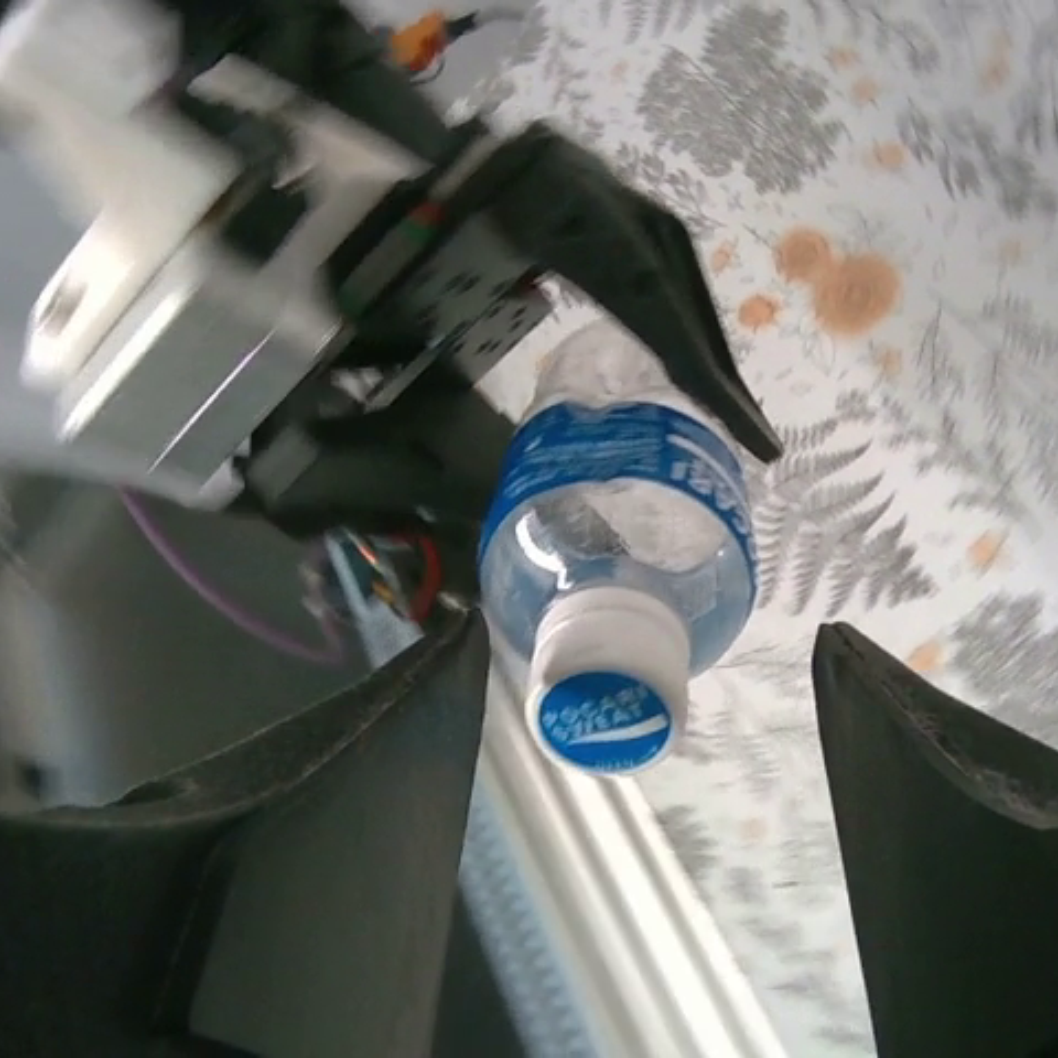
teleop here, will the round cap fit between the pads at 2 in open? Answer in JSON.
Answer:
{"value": true}
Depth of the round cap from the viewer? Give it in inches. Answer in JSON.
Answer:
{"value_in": 6.1}
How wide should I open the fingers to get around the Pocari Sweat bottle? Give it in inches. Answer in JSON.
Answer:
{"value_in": 2.4}
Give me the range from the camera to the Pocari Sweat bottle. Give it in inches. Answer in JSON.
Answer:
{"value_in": 7.1}
